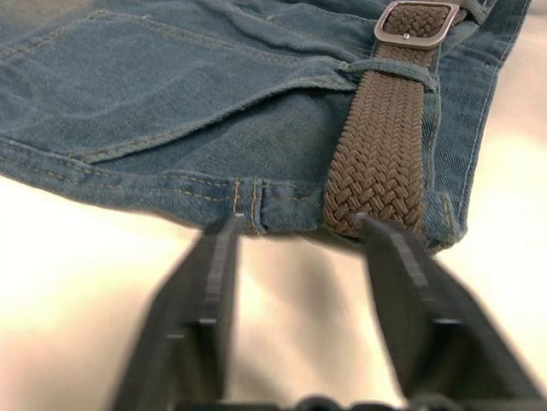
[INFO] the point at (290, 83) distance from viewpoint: 15.6 cm
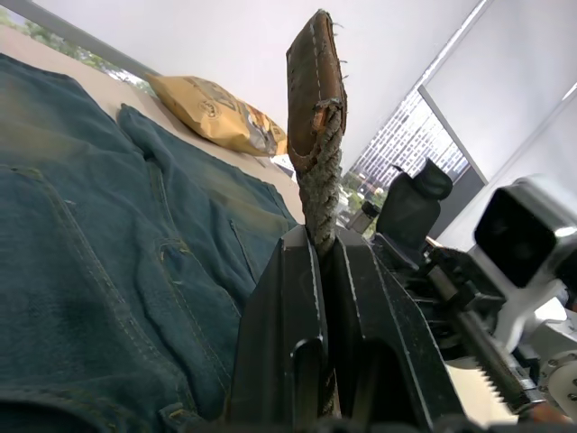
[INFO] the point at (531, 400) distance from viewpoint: 14.6 cm
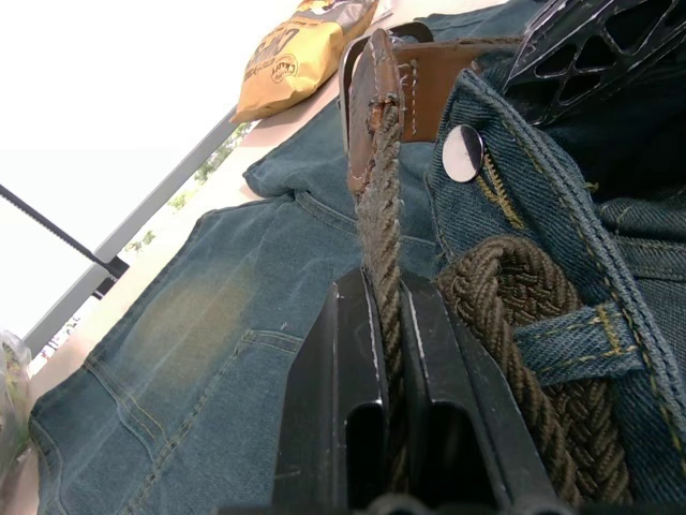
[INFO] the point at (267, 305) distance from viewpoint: 26.8 cm
